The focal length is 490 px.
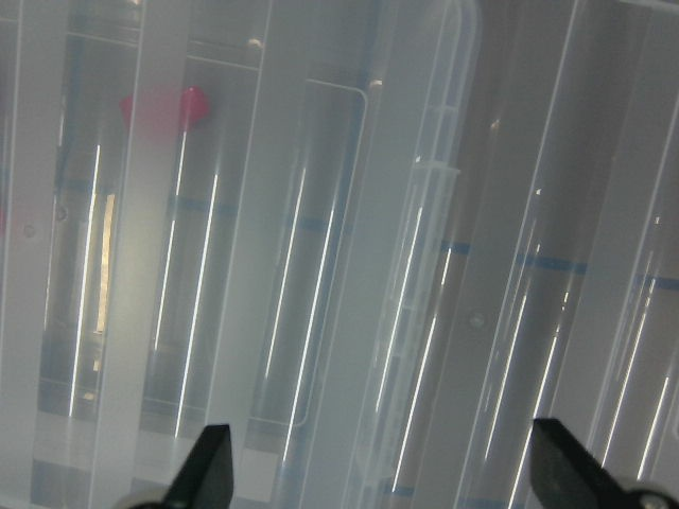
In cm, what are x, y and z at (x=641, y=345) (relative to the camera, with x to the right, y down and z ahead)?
(27.2, 8.7, 45.0)

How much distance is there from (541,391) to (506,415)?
3.9 cm

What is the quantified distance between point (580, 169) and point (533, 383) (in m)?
0.199

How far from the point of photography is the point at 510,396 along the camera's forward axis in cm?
45.6

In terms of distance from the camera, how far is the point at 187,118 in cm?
40.0

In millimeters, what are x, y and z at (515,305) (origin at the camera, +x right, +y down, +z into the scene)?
(154, 50, 446)

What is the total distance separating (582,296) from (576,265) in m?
0.029

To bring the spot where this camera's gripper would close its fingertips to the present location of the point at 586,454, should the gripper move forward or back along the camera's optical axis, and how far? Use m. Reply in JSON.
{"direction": "back", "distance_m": 0.039}

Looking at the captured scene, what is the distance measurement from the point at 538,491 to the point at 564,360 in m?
0.343

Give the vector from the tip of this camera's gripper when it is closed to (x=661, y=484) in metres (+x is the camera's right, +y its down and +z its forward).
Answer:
(0.293, 0.164, 0.308)

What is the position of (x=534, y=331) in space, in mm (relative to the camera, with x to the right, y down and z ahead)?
(172, 73, 448)

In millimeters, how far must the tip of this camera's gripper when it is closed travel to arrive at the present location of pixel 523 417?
350

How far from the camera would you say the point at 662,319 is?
0.446m

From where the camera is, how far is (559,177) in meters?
0.429

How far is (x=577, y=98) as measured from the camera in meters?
0.420

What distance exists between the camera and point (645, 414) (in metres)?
0.459

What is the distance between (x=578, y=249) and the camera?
0.438m

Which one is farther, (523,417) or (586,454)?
(523,417)

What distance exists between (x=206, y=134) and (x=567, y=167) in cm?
31.0

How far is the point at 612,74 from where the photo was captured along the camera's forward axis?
1.371 ft

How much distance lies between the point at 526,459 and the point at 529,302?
0.153 metres

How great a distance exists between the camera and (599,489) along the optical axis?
0.110m
